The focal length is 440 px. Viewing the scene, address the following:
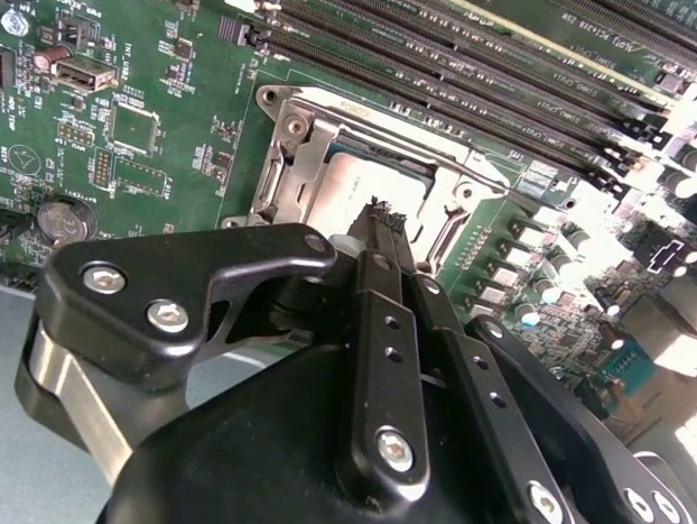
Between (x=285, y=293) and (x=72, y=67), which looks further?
(x=72, y=67)

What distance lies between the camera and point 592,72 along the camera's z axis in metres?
0.150

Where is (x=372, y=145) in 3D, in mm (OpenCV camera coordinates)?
(9, -44, 167)

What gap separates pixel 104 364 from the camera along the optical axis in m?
0.068

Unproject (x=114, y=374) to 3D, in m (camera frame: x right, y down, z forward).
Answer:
(-0.037, 0.018, 0.069)

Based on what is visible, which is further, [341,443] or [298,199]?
[298,199]

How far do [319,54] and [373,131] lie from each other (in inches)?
1.29

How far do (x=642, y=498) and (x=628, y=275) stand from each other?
143mm

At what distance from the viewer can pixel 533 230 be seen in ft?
0.590

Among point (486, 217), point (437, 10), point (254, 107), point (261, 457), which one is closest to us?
point (261, 457)

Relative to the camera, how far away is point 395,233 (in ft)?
0.508

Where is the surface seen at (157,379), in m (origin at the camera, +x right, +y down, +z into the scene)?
(-0.030, 0.018, 0.069)

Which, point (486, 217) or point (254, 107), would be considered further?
point (486, 217)

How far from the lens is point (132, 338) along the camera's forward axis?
65 millimetres

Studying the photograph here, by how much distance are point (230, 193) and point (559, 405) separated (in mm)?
138

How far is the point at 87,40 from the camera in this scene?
14.9cm

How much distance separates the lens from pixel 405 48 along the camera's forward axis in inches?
5.81

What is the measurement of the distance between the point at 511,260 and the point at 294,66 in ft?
0.379

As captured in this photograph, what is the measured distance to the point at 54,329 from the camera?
0.068 metres

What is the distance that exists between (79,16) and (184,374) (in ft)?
0.459

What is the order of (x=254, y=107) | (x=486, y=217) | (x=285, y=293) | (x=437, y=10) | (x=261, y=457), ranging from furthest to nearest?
(x=486, y=217) > (x=254, y=107) > (x=437, y=10) > (x=285, y=293) > (x=261, y=457)

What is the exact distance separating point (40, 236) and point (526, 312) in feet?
0.715

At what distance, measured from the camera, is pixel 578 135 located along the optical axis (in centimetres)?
16.2
